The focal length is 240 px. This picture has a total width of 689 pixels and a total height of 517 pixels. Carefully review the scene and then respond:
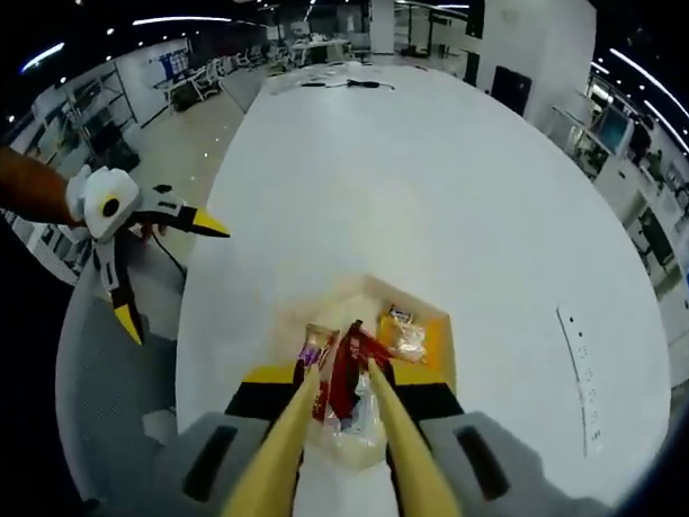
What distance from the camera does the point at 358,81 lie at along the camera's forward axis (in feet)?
2.694

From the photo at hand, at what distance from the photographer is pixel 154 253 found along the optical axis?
0.294 m

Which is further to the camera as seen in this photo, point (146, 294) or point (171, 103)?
point (171, 103)

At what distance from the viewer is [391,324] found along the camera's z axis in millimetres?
256

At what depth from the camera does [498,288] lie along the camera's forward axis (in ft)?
0.951

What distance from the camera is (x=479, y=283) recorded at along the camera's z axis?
29.8cm

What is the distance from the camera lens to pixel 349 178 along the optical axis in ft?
1.422

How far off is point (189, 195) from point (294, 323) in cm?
229.8

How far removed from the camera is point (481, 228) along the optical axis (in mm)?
353

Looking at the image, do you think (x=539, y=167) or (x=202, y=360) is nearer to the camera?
(x=202, y=360)

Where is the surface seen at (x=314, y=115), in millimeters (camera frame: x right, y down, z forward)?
(-93, -443, 637)

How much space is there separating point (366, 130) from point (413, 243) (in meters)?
0.382

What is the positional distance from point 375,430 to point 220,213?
430 millimetres

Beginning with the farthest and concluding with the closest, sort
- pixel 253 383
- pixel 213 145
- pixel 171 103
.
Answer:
pixel 171 103
pixel 213 145
pixel 253 383

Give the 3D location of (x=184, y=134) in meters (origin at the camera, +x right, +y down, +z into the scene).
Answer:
(-2.718, -2.090, 2.926)

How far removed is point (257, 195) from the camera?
423 millimetres

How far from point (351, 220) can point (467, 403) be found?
310 millimetres

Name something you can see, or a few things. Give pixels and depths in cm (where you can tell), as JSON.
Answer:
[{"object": "long white power strip", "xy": [581, 380]}, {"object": "tray", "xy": [437, 327], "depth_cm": 24.6}, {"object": "packet", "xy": [347, 372], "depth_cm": 22.6}]
